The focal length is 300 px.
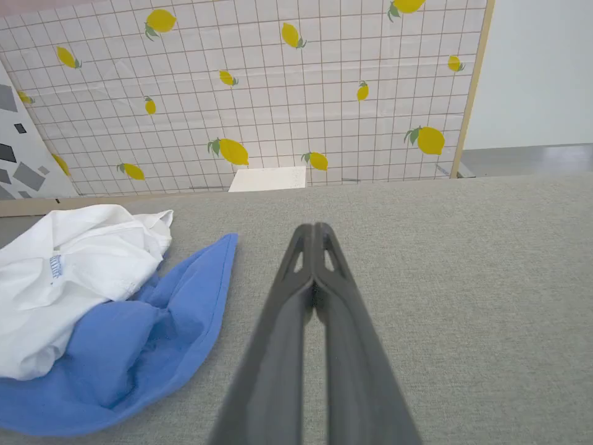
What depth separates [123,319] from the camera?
0.204m

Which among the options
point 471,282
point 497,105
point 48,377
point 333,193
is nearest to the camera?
point 48,377

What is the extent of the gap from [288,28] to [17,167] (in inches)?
39.02

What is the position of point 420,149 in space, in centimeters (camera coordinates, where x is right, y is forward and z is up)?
(37.6, 89.9, 22.1)

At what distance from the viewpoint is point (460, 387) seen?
19.8cm

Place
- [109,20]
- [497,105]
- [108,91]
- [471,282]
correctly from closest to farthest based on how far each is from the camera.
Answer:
[471,282]
[109,20]
[108,91]
[497,105]

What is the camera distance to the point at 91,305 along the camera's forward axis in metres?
0.216

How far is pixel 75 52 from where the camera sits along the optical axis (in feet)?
2.488

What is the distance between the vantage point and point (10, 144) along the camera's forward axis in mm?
924

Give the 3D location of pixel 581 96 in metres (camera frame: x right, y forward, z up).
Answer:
(0.972, 0.955, 0.430)

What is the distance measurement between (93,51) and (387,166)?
875 millimetres

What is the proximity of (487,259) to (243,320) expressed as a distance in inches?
9.15

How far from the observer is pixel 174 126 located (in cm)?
88.2

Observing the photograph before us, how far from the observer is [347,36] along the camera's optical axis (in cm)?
72.1

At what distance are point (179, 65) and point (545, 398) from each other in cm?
91.7

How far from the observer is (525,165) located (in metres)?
1.121

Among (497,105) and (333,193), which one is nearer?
(333,193)

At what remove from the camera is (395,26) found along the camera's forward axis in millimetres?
704

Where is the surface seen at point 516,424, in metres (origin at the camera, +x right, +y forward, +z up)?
(0.134, 0.179, -0.124)

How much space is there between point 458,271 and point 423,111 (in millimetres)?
691

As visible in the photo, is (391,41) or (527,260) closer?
(527,260)

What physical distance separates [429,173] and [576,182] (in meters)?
0.569

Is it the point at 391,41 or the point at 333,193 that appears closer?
the point at 333,193
